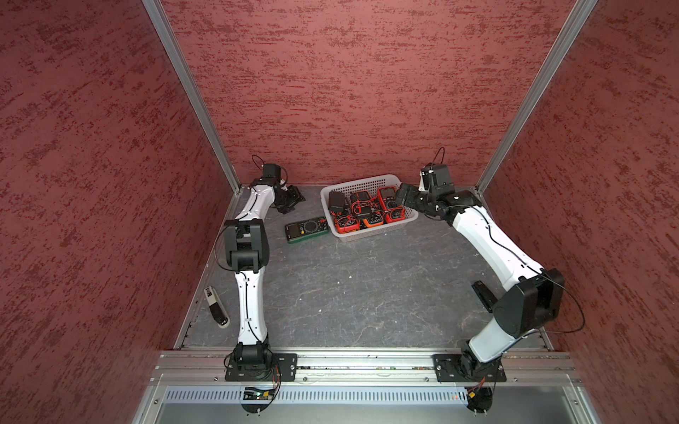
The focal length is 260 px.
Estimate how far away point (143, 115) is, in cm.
70.1
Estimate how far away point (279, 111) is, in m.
0.966
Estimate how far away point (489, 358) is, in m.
0.620
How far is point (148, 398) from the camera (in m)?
0.717
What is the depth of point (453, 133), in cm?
104.8
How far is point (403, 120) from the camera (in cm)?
99.6
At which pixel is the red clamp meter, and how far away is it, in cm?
(394, 210), 101.5 cm
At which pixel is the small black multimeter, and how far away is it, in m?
(361, 203), 0.969 m
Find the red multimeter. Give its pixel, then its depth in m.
(345, 223), 0.981 m
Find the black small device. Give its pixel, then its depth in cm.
(336, 201), 106.1 cm
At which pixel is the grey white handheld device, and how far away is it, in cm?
(221, 318), 80.8 cm
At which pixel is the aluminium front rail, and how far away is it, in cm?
(313, 365), 77.0 cm
